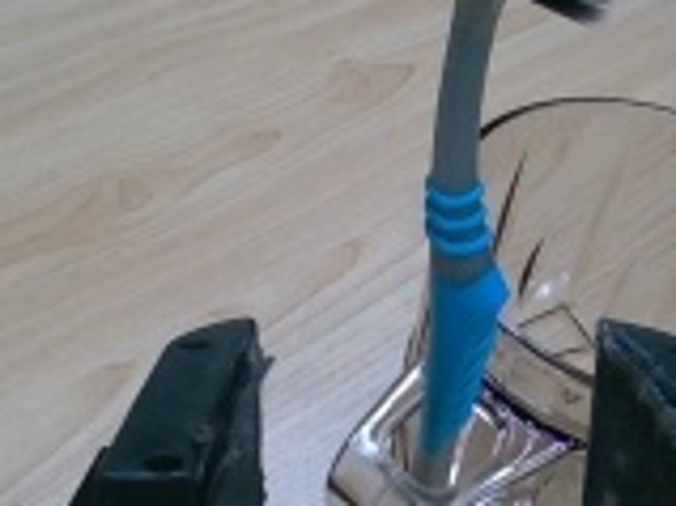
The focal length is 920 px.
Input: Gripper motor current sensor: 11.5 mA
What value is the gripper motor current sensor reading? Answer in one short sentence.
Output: The gripper motor current sensor reads 11.5 mA.
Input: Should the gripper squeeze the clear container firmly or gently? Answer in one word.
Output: Gently
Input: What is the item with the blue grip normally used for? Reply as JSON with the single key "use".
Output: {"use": "brushing teeth"}
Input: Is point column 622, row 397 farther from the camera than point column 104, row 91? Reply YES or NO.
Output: NO
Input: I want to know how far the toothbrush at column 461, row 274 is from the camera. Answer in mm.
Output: Approximately 127 millimetres
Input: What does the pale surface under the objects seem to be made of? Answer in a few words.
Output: Wood or wood-effect laminate
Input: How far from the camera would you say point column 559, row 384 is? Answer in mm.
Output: Approximately 143 millimetres
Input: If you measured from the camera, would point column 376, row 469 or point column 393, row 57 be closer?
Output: Point column 376, row 469
